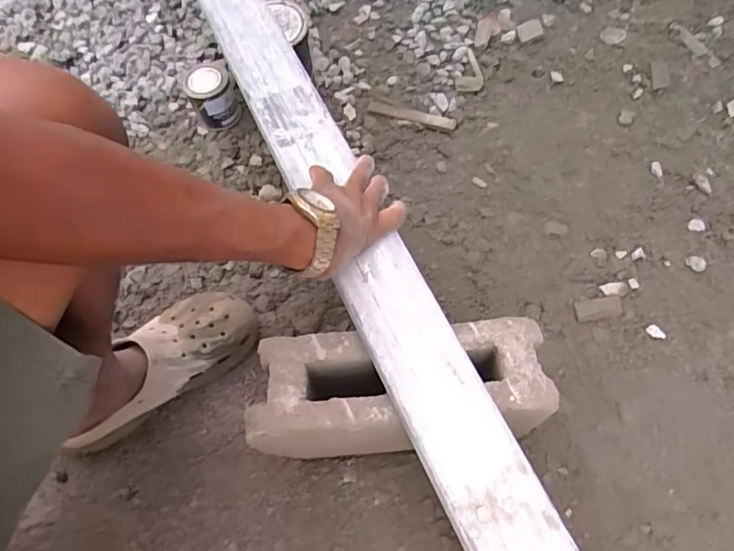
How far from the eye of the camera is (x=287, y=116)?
24.19 inches

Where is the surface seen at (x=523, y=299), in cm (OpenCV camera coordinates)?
(22.3, 3.5, 75.9)

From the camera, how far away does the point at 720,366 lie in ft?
2.175

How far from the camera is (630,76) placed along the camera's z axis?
0.895 meters

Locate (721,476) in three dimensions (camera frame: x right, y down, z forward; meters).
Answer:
(0.417, 0.236, 0.624)

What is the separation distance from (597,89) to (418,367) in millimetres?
683

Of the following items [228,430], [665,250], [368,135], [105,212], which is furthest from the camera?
[368,135]

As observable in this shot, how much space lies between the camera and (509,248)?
0.799m

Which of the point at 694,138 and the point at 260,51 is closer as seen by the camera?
the point at 260,51

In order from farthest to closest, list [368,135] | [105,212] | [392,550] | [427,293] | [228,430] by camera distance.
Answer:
[368,135]
[228,430]
[392,550]
[427,293]
[105,212]

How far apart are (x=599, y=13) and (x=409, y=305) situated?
79.9 centimetres

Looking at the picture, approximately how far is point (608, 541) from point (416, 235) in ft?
1.536

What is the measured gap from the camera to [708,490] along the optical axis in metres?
0.622

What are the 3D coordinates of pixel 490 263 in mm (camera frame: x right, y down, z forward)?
(182, -18, 785)

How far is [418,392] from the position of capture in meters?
0.471

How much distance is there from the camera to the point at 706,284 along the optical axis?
72.4cm

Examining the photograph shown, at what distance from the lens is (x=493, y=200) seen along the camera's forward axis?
836 mm

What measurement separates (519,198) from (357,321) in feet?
1.451

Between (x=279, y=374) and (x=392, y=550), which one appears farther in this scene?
(x=392, y=550)

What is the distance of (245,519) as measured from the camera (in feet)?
2.076

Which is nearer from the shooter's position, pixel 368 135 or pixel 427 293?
pixel 427 293

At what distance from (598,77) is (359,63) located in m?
0.417

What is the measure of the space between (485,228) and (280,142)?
14.30 inches
